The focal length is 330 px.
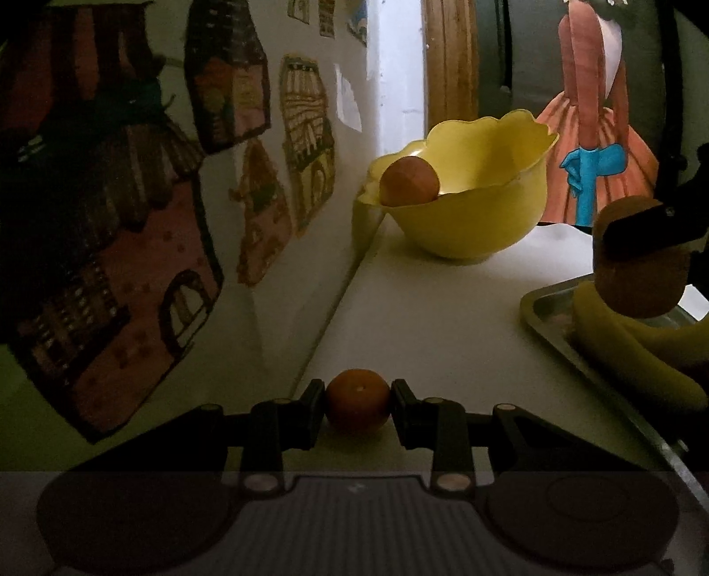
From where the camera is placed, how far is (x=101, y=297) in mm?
61

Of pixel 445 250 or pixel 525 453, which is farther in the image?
pixel 445 250

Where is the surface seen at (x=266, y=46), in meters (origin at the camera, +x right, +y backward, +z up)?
(-0.040, -0.108, 0.116)

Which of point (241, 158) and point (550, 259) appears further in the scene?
point (550, 259)

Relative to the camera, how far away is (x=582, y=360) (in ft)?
0.588

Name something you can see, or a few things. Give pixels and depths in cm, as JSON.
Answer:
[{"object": "yellow bowl", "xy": [478, 222], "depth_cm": 26.3}]

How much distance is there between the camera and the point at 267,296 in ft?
0.457

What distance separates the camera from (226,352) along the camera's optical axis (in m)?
0.112

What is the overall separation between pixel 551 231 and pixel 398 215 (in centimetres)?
27.9

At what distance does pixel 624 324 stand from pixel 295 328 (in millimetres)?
226

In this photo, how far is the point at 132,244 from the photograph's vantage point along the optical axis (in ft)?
0.225

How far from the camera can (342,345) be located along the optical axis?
0.728 ft

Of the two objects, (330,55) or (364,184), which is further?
(364,184)

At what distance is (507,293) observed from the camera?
0.278 meters

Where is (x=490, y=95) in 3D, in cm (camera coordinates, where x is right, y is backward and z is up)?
(28.7, -55.0, 44.9)

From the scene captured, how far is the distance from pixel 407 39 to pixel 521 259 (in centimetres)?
35.4

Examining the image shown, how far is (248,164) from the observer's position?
11.3 cm

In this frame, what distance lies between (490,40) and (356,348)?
70.1 centimetres
